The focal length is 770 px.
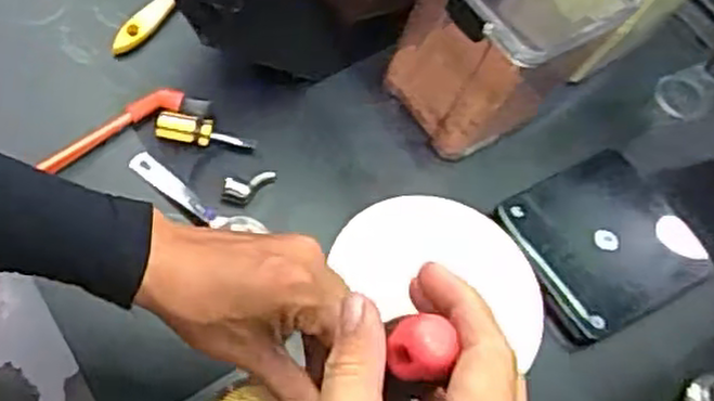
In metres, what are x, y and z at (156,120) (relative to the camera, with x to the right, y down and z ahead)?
(-0.162, -0.064, 0.603)

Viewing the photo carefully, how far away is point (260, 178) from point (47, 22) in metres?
0.239

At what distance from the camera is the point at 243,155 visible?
624 mm

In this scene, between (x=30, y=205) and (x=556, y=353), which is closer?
(x=30, y=205)

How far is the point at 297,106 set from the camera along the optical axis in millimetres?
651

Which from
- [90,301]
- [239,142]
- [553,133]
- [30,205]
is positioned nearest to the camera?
[30,205]

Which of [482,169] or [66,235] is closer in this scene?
[66,235]

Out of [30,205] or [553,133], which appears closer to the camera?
[30,205]

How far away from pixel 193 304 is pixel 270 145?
247 mm

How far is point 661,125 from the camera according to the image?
29.13 inches

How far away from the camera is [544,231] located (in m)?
0.634

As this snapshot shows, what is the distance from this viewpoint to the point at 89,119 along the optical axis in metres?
0.608

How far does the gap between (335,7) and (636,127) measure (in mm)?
285

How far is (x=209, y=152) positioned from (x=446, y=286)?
34.7 centimetres

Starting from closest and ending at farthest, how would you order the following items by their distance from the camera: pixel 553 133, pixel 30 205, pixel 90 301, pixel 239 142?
pixel 30 205
pixel 90 301
pixel 239 142
pixel 553 133

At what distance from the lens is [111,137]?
597mm

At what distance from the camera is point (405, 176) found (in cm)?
65.1

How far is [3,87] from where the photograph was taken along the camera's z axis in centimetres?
60.5

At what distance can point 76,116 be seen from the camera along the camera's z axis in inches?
23.97

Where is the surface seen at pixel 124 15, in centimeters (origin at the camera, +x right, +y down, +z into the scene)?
(-20.2, -16.2, 64.1)

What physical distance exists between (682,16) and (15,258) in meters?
0.618

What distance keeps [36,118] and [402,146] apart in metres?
0.306

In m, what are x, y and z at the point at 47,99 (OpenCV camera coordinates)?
(-0.260, -0.085, 0.609)
